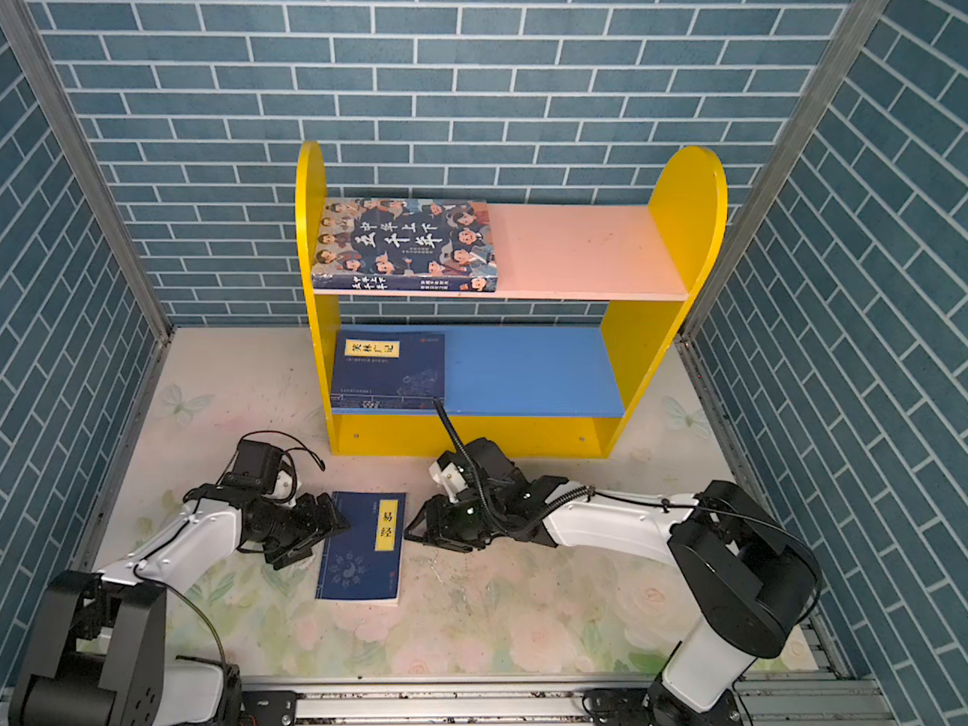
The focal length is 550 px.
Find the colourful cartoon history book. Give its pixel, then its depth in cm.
(364, 244), 73.5 cm
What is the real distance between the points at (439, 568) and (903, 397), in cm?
69.0
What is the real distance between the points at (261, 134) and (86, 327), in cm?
46.9
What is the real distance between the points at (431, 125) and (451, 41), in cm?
13.4
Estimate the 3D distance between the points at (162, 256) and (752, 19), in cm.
110.1
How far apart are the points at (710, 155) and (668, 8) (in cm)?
28.8
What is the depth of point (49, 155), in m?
0.906
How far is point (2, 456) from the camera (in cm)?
78.2
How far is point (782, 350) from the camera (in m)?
0.976
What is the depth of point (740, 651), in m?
0.489
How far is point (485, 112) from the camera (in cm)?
91.7
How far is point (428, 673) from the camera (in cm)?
79.8
